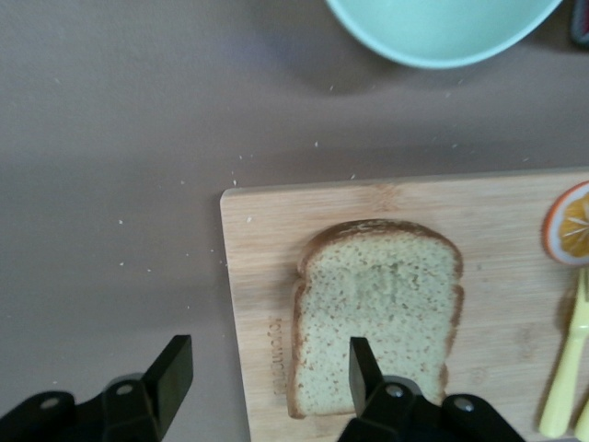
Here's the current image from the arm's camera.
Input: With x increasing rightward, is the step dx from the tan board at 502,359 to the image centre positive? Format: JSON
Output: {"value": "no"}
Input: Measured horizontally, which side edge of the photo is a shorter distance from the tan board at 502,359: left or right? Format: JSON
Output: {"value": "right"}
